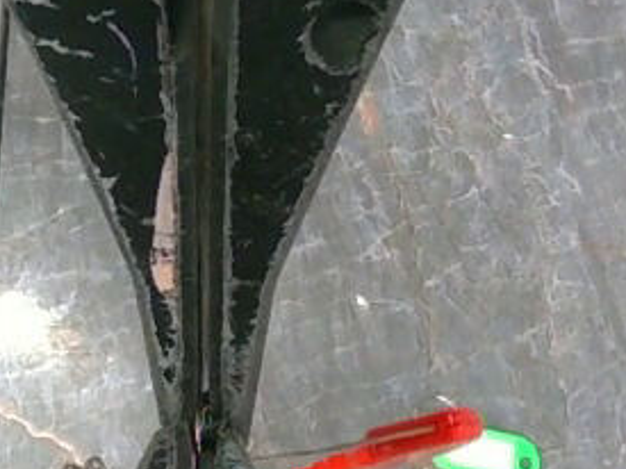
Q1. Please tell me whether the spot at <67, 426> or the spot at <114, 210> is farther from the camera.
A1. spot at <67, 426>

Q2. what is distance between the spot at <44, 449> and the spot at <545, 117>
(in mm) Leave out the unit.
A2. 273

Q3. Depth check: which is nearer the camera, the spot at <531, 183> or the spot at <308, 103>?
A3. spot at <308, 103>

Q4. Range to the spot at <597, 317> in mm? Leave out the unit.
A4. 451

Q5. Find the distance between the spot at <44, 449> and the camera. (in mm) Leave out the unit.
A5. 389

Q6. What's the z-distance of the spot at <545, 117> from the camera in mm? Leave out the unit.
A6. 477

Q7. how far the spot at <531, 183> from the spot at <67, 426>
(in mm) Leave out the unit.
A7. 235

